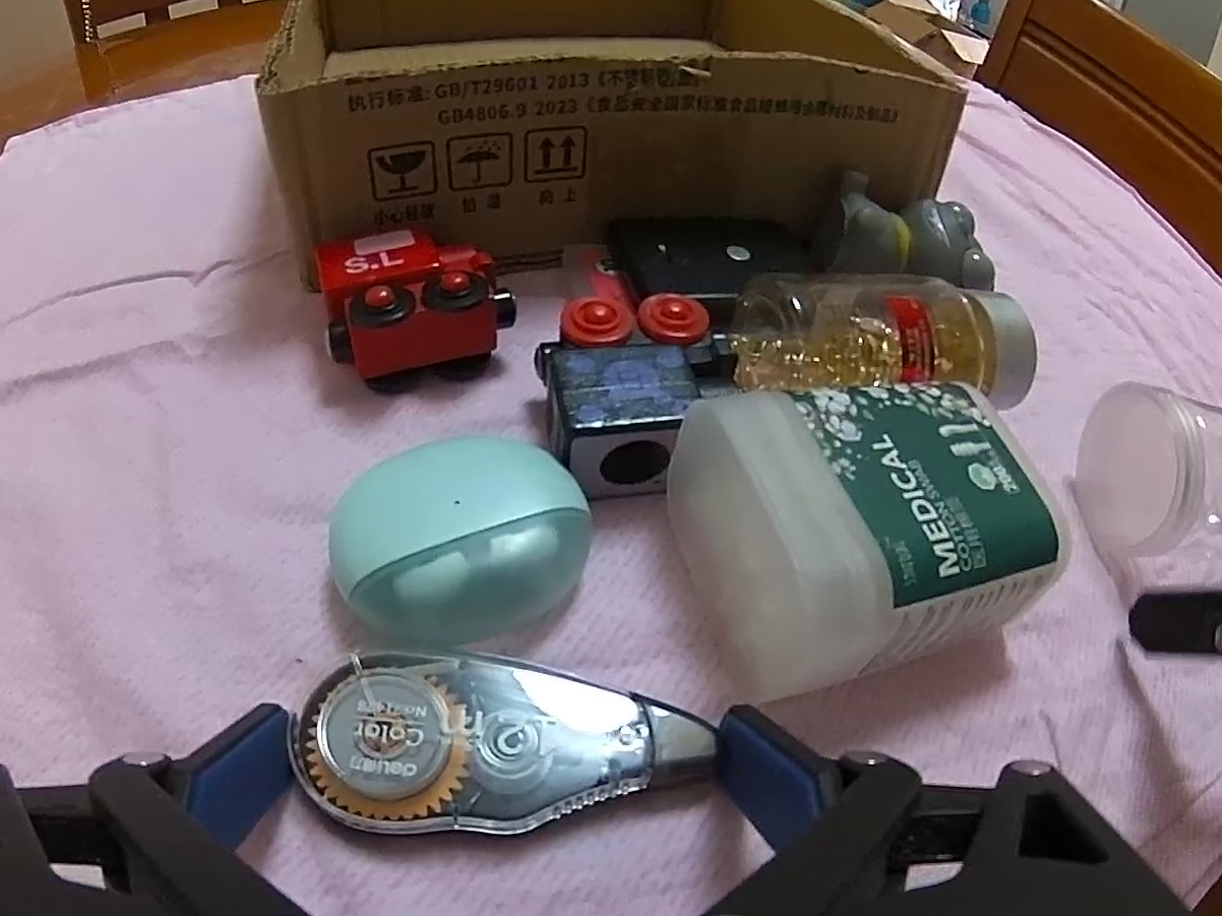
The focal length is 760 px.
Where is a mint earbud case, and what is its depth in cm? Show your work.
Position in the image: (461, 546)
Endpoints: (328, 561), (591, 521)
Apparent size = sqrt((591 - 328)^2 + (561 - 521)^2) = 266 px
Real size: about 5.8 cm
Distance from the camera = focal length * real size / apparent size = 760 * 5.8 / 266 = 16.6 cm
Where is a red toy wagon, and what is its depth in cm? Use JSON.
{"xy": [415, 312], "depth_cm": 19.5}
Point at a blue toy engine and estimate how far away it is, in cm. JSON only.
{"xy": [618, 383], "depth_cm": 17.6}
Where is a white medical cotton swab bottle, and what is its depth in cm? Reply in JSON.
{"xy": [862, 536], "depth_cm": 13.3}
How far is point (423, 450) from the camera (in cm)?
17.4
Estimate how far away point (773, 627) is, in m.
0.138
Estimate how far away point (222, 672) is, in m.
0.161
